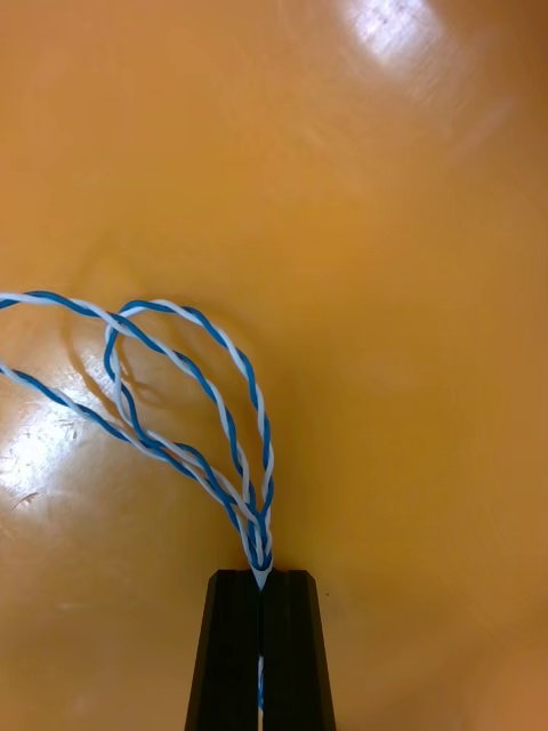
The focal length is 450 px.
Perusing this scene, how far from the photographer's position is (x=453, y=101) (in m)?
0.07

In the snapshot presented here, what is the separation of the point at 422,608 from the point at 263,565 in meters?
0.04

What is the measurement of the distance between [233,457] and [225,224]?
1.81 inches

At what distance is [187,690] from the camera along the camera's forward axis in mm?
115

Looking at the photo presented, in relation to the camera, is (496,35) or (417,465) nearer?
(496,35)

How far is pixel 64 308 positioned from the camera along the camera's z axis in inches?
3.44

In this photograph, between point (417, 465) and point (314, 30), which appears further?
point (417, 465)

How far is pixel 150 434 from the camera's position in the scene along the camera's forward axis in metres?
0.09

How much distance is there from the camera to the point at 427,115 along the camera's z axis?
7.3 centimetres

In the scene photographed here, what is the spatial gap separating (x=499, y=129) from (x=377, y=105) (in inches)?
0.80

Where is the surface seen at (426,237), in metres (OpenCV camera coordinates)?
(0.028, -0.022, 0.078)

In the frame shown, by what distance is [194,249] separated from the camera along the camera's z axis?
0.268ft

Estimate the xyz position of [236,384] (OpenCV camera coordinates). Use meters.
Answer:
(-0.005, 0.004, 0.088)

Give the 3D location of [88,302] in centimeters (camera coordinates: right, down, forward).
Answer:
(-3.4, -1.2, 8.7)

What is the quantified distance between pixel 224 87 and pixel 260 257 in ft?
0.09

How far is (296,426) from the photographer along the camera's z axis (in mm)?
90

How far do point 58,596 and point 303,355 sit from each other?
0.281 ft

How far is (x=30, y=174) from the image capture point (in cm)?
8.0

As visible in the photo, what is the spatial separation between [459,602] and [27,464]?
10.1 centimetres

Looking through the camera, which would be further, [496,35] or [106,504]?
[106,504]

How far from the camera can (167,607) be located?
4.23 inches
